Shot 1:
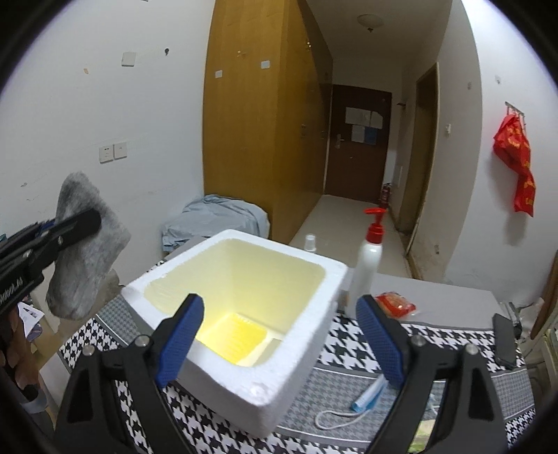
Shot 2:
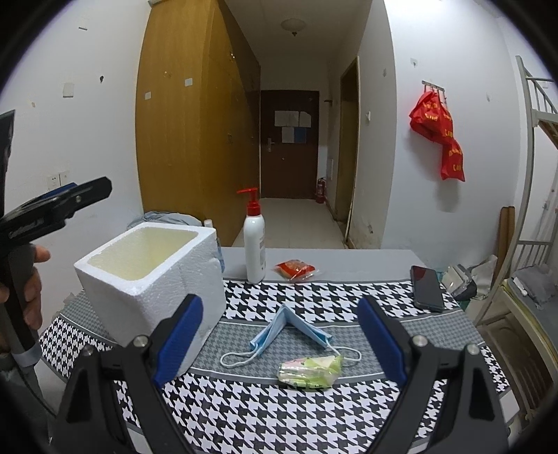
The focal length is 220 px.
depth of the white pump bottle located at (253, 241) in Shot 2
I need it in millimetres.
415
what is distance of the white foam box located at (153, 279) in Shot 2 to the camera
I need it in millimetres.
192
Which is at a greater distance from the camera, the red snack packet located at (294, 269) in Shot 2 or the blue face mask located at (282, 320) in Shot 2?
red snack packet
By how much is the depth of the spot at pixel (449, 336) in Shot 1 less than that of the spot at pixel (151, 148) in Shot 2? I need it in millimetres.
1005
